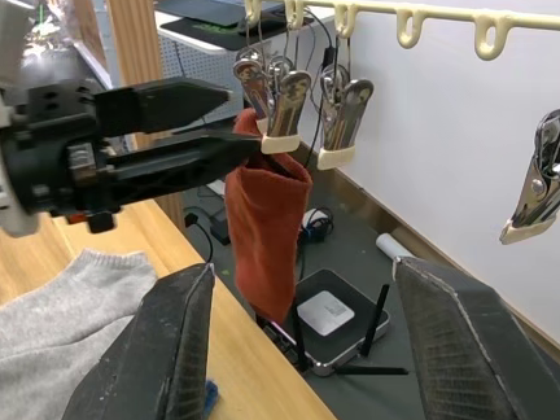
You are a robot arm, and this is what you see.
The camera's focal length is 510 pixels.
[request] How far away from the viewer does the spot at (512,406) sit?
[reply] 6.1 centimetres.
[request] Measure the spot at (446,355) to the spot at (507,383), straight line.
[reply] 1.6 centimetres.
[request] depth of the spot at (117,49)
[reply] 51.0 centimetres.
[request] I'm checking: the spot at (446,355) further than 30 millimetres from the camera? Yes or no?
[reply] Yes.
